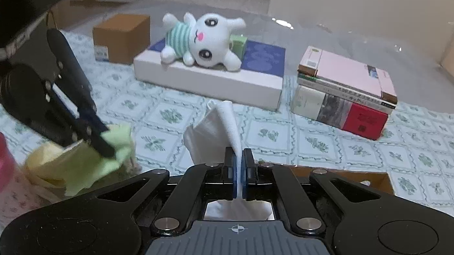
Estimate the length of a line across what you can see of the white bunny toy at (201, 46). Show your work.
Real size ≈ 11.6 cm
Edges: (199, 65), (205, 14)
Size in the image = √((205 − 199)² + (65 − 14)²) = 51 px
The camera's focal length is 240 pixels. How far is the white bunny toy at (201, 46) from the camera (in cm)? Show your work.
Depth = focal length × real size ÷ size in the image = 240 × 11.6 ÷ 51 = 54.6 cm
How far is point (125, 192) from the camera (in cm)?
7.5
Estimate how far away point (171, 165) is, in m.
0.371
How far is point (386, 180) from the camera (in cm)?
31.0
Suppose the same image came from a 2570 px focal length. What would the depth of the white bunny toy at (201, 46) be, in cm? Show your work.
Depth = focal length × real size ÷ size in the image = 2570 × 11.6 ÷ 51 = 584.5 cm
